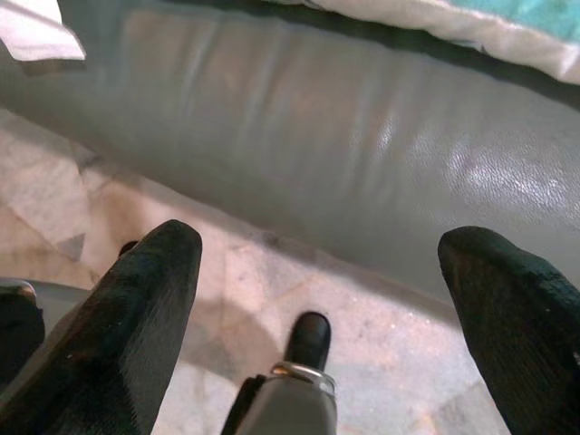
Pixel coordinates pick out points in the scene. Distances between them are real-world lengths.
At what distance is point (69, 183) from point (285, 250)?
17.43 inches

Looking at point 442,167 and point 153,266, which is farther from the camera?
point 442,167

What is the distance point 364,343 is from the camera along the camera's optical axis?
2.082 ft

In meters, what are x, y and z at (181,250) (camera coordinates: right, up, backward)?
(-0.024, -0.008, -0.083)

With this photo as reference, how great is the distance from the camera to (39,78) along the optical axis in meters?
0.253

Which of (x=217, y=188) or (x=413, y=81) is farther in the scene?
(x=217, y=188)

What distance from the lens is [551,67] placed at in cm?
17.6

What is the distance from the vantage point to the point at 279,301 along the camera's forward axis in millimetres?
653

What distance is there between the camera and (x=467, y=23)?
0.171 metres

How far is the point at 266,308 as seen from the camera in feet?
2.146

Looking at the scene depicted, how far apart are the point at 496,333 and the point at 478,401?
2.196ft

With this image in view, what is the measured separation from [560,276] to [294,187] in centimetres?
17.9

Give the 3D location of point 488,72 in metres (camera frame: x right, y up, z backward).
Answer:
(0.113, 0.081, -0.208)

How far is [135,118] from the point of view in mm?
247

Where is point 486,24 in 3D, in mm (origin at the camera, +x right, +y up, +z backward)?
(90, 88, -169)

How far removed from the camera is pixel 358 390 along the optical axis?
2.061ft

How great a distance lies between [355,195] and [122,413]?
0.189m

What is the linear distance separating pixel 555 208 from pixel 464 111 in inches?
3.03

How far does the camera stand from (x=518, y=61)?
181 mm

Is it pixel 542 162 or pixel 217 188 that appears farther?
pixel 217 188

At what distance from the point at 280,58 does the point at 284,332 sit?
52.0 cm
